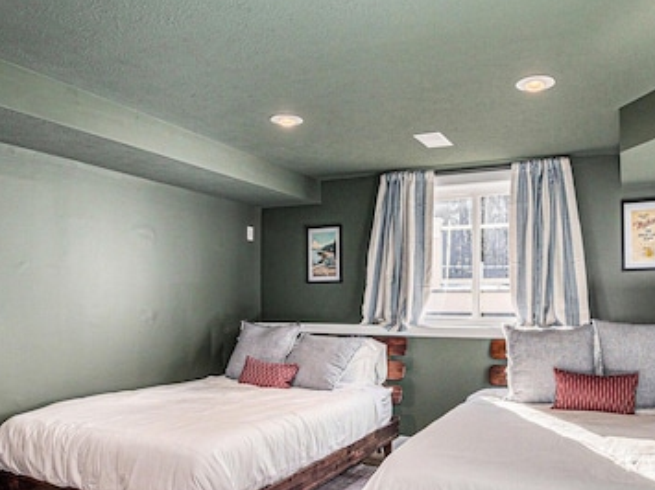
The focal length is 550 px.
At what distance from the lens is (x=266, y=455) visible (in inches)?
113

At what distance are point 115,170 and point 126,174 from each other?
12 cm

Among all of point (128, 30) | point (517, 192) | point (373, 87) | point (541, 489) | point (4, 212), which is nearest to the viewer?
point (541, 489)

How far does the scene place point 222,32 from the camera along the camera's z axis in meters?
2.36

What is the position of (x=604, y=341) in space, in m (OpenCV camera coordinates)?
(1.71, 0.60, 3.19)

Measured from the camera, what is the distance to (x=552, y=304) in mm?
4032

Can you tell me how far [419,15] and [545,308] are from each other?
272 centimetres

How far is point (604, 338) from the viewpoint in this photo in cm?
320

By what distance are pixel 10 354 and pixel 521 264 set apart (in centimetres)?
345

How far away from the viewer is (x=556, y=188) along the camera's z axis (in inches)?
162

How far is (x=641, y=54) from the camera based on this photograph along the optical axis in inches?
91.3

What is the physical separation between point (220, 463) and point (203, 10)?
1926 millimetres

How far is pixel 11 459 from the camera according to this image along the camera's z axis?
3173mm

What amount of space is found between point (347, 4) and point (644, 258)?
10.0 feet

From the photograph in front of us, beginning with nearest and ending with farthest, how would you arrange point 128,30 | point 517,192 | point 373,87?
point 128,30, point 373,87, point 517,192

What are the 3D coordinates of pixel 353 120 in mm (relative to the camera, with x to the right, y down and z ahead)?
(178, -760, 3443)

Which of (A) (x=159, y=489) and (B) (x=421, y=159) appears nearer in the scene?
(A) (x=159, y=489)

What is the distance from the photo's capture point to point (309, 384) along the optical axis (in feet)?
13.4

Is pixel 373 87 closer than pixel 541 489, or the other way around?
pixel 541 489

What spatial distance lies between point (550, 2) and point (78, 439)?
2933 mm

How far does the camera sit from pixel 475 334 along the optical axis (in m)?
4.24

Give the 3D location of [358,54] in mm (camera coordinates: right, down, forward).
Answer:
(153, -840, 2489)

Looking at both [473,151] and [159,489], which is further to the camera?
[473,151]
